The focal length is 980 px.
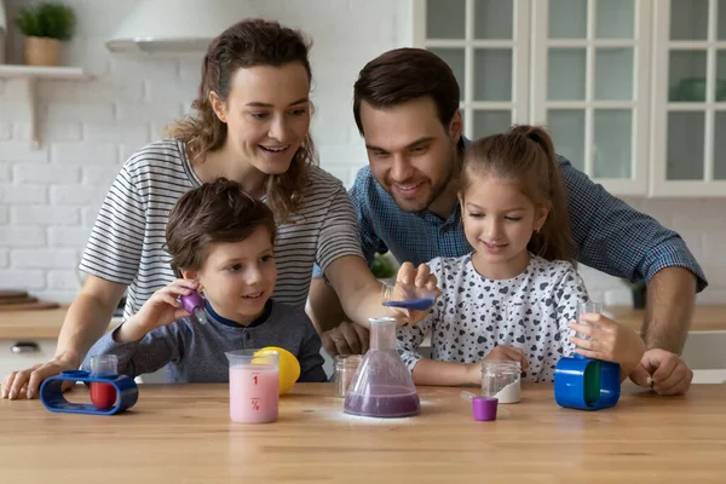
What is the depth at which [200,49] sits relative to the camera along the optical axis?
149 inches

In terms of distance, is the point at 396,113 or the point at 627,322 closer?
the point at 396,113

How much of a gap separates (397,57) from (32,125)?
6.90 feet

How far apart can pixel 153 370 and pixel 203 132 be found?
1.99 ft

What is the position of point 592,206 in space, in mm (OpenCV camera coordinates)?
(580, -90, 2482)

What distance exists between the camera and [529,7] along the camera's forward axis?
3.62 metres

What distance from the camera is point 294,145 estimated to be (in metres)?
2.18

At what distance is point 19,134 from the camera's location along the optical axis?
3.95 m

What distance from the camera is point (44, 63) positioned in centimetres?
382

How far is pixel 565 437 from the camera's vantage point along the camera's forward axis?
1.50 meters

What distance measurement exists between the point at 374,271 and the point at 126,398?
213 cm

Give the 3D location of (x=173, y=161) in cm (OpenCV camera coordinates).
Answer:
(-44, -19, 227)

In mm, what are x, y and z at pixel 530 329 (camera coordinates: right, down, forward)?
(360, 189, 2109)

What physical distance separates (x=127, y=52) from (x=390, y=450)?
2922 millimetres

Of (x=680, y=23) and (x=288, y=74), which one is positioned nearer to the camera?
(x=288, y=74)

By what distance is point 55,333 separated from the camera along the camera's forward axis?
3324 mm

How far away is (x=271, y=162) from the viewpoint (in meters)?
2.15

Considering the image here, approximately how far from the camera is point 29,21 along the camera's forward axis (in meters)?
3.81

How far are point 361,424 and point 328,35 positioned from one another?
2.68 meters

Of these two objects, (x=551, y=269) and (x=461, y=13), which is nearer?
(x=551, y=269)

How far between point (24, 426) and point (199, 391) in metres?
0.37
